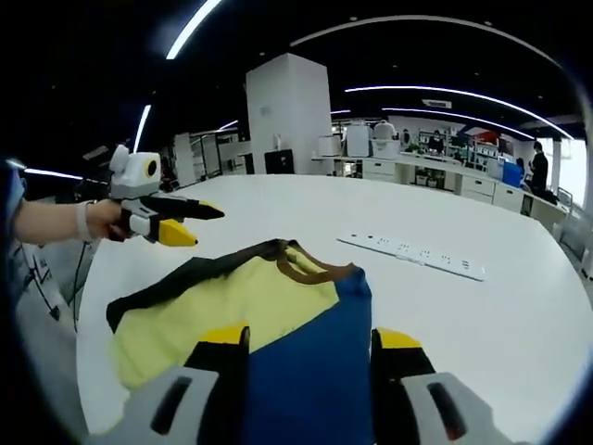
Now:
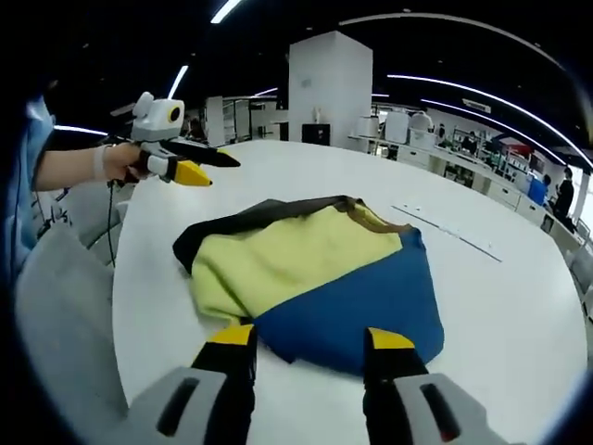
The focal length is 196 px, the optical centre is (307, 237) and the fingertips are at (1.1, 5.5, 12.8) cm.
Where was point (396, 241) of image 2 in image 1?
[330, 293]
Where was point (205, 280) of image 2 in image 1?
[122, 362]
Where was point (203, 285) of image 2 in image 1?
[122, 367]
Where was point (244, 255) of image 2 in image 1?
[149, 337]
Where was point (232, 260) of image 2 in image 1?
[136, 346]
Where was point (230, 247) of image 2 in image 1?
[137, 328]
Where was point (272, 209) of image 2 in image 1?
[193, 272]
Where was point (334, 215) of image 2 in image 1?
[261, 267]
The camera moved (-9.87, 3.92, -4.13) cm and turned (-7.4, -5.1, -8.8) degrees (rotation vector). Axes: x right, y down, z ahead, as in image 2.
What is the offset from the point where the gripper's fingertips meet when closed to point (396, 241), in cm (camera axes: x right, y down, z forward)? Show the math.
Same point in image 1: (330, 293)
Lens distortion: too large to triangulate
Depth by eye ~ 29.1 cm
Right of the camera ~ 14.3 cm
Down from the camera ~ 0.6 cm
From the fingertips = (right, down, depth) - fingertips = (14.3, 0.6, 29.1) - (1.1, 5.5, 12.8) = (13.2, -4.9, 16.3) cm
Is that point where the fingertips would close? no
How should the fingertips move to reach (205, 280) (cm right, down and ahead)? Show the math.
Same point in image 1: (122, 362)
Lens distortion: too large to triangulate
Depth by eye ~ 17.0 cm
Right of the camera ~ -10.0 cm
Down from the camera ~ 4.2 cm
From the fingertips = (right, down, depth) - fingertips = (-10.0, 4.2, 17.0) - (1.1, 5.5, 12.8) = (-11.1, -1.3, 4.2) cm
Is that point where the fingertips would close? no
